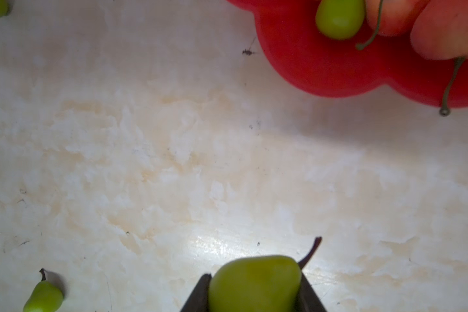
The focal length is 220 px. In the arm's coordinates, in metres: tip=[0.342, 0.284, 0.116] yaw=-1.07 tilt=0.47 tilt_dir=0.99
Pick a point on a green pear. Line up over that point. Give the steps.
Green pear: at (254, 307)
Where the gripper would land: (250, 283)
Gap right in the picture ≈ 0.006 m
Gap up in the picture ≈ 0.006 m (measured parallel to the ground, though from here the point appears below the landing spot)
Picture right, in the arm's axes = (cos(yaw), sin(yaw)) = (cos(-1.07), sin(-1.07)) = (0.480, -0.877)
Picture up, in the arm's axes = (-sin(yaw), cos(yaw)) = (0.877, 0.480)
Move = gap right × picture right + gap up × picture up = 0.006 × (0.480, -0.877) + 0.006 × (0.877, 0.480) = (0.008, -0.002) m
New position = tip + move = (0.342, 0.284) + (0.008, -0.002) = (0.350, 0.282) m
Distance to move = √(0.008² + (-0.002)²) = 0.008 m
Lined up to begin with (within 0.02 m)? 0.008 < 0.02, so yes
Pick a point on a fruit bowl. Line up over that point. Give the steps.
Fruit bowl: at (337, 72)
Where the gripper would land: (250, 283)
Gap right in the picture ≈ 0.042 m
Gap up in the picture ≈ 0.099 m
Picture right, in the arm's axes = (cos(yaw), sin(yaw)) = (cos(-1.07), sin(-1.07)) = (0.480, -0.877)
Picture up, in the arm's axes = (-sin(yaw), cos(yaw)) = (0.877, 0.480)
Move = gap right × picture right + gap up × picture up = 0.042 × (0.480, -0.877) + 0.099 × (0.877, 0.480) = (0.107, 0.011) m
New position = tip + move = (0.342, 0.284) + (0.107, 0.011) = (0.449, 0.295) m
Distance to move = √(0.107² + 0.011²) = 0.108 m
Lined up to begin with (within 0.02 m)? 0.108 ≥ 0.02, so no
